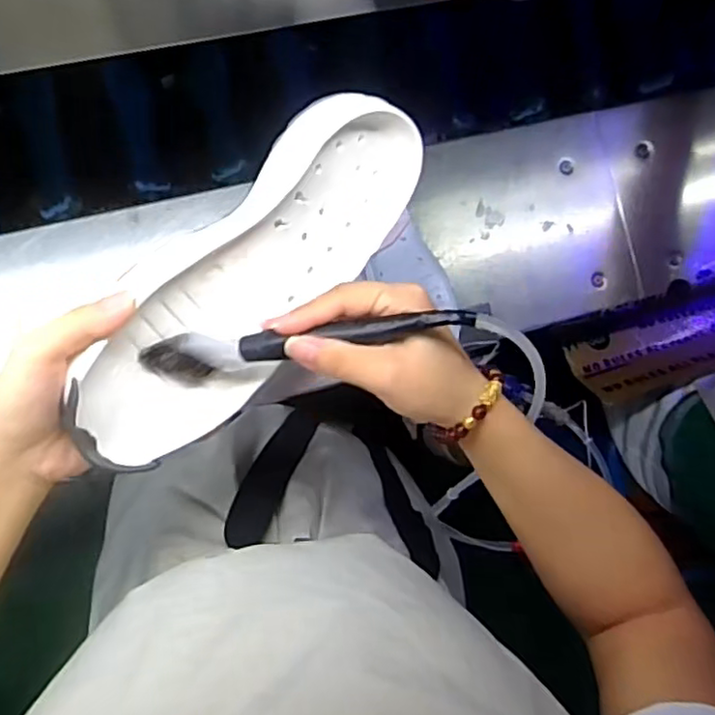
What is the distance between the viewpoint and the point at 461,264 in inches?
27.85

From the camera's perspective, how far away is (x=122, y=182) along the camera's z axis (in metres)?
0.70

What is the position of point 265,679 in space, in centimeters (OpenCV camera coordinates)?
(-3.5, 12.1, 24.4)

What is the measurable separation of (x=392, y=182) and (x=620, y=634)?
0.29 meters

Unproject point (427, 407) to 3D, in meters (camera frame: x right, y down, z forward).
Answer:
(0.036, 0.026, 0.333)

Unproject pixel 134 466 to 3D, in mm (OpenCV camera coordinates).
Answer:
(-116, 57, 339)

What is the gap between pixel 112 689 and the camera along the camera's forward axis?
25.9 centimetres

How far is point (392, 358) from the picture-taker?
0.33 meters

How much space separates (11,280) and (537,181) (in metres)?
0.56

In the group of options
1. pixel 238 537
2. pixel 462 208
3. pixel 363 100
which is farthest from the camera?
pixel 462 208

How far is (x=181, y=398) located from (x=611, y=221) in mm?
581

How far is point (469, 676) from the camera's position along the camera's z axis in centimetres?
25.3

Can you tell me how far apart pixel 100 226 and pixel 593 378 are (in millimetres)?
606

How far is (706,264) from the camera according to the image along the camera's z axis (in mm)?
771

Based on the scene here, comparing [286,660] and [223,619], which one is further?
[223,619]

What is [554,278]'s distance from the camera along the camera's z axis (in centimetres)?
73.4

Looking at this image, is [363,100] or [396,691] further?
[363,100]

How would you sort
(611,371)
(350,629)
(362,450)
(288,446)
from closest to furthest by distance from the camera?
(350,629)
(288,446)
(362,450)
(611,371)

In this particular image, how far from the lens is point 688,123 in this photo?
831 mm

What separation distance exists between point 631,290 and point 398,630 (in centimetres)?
60.4

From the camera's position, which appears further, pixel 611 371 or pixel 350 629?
pixel 611 371

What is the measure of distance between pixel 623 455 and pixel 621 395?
0.293ft

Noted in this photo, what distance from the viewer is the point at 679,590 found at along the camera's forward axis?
0.35 m
